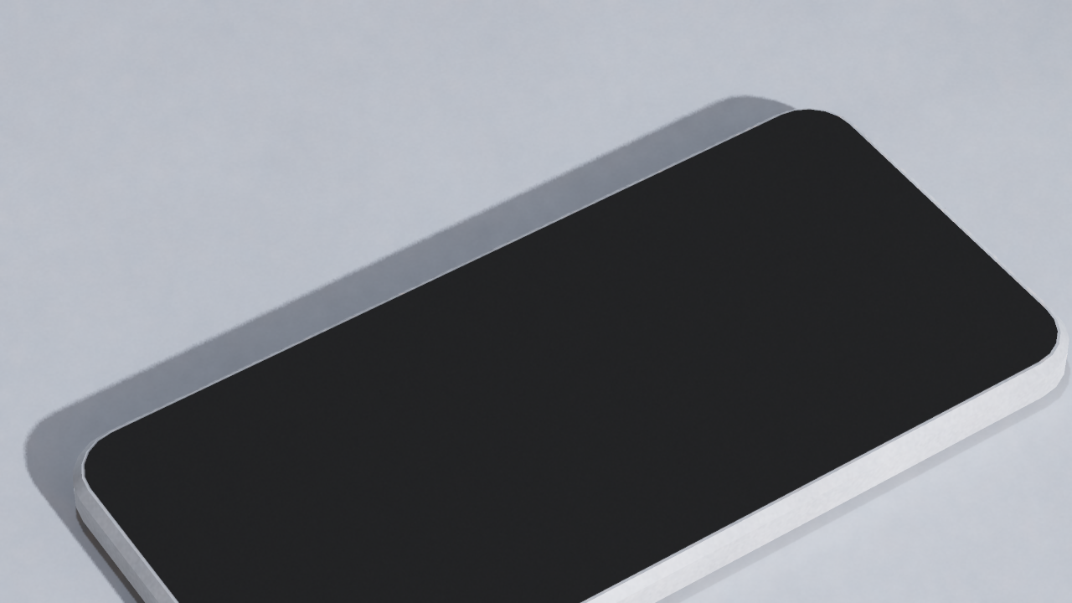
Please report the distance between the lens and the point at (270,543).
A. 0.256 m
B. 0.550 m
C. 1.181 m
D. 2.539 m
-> B.
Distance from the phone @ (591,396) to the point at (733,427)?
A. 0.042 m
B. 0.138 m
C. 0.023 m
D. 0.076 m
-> C.
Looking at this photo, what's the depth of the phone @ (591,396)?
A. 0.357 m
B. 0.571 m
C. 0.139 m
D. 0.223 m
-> B.
